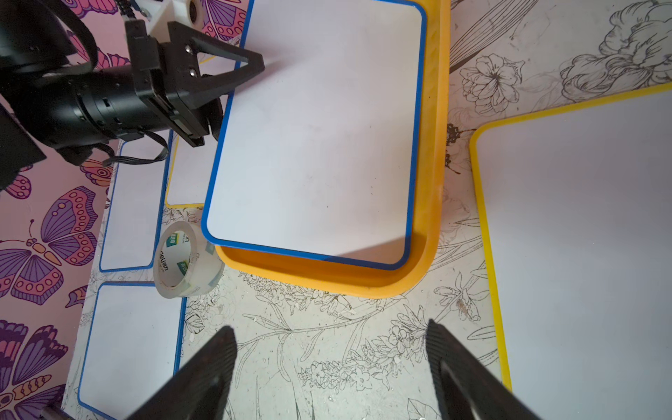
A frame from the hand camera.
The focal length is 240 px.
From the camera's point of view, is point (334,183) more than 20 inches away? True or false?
False.

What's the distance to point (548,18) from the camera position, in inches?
About 9.1 inches.

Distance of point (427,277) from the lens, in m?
About 0.234 metres.

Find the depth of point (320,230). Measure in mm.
About 211 millimetres.

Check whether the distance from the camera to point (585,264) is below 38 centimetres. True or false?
True.

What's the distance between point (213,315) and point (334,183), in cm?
About 28.3 centimetres.

